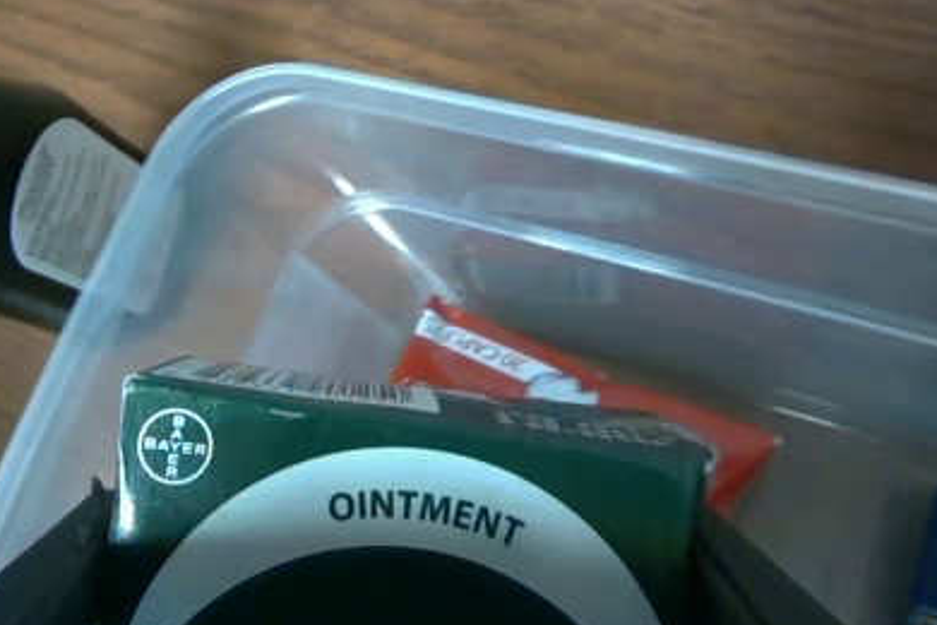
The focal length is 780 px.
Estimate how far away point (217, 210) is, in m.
0.109
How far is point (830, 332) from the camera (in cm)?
11.4
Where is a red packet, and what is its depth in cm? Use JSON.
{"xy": [464, 354], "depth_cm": 15.0}
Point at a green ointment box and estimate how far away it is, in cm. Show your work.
Position in the image: (400, 546)
Edge pixels: (112, 529), (683, 593)
Size in the image = sqrt((683 - 112)^2 + (593 - 529)^2) = 575 px
Actual size: about 5.7 cm
Depth = focal length * actual size / size in the image = 780 * 5.7 / 575 = 7.7 cm
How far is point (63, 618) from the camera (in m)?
0.073
